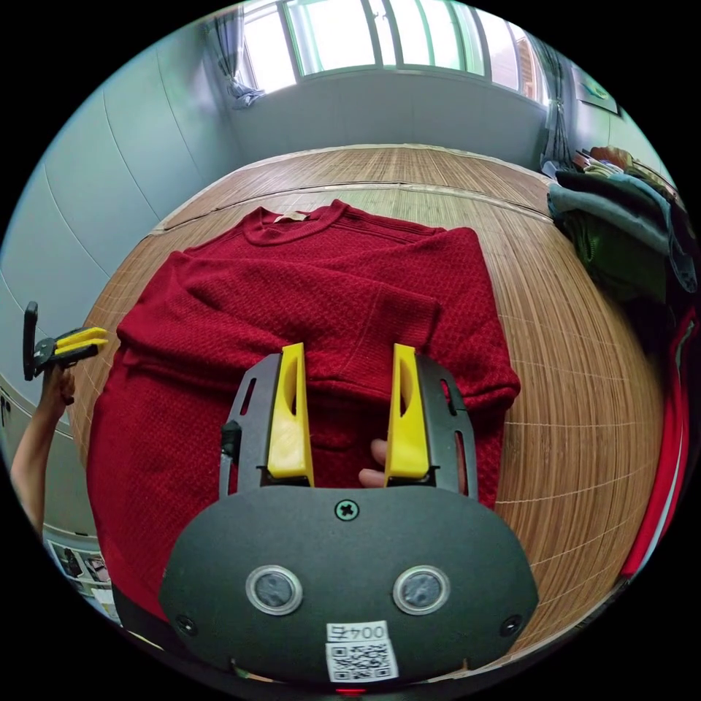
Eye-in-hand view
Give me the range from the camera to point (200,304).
I'd estimate 9.4 inches.
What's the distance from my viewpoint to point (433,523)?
The depth is 1.6 inches.
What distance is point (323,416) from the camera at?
It's about 6.9 inches away.
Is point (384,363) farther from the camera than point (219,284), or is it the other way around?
It's point (219,284).
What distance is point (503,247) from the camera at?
I'd estimate 10.6 inches.
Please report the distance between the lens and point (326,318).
About 8.0 inches.
